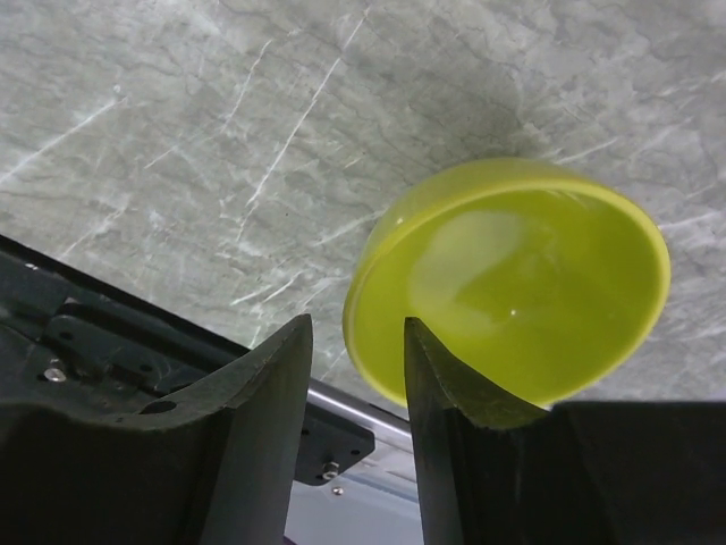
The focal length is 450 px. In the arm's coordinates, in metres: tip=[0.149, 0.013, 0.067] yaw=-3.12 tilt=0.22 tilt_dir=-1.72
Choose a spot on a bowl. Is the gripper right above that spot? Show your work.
Bowl: at (534, 284)
Spot straight below the gripper: (355, 315)
Offset right in the picture ≈ 0.077 m
Offset up in the picture ≈ -0.018 m (as if seen from straight overhead; perspective puts the point's pixel above the landing spot)
Picture right, in the arm's axes = (cos(yaw), sin(yaw)) = (cos(-3.12), sin(-3.12)) = (-1.000, -0.022)
Picture up, in the arm's axes = (-sin(yaw), cos(yaw)) = (0.022, -1.000)
Move = offset right · picture right + offset up · picture up = 0.077 · (-1.000, -0.022) + (-0.018) · (0.022, -1.000) = (-0.077, 0.016) m
Target = tip + move = (0.149, 0.013) + (-0.077, 0.016) = (0.072, 0.029) m
Distance to move = √((-0.077)² + 0.016²) = 0.079 m
Lined up (within 0.02 m)? 0.079 ≥ 0.02, so no
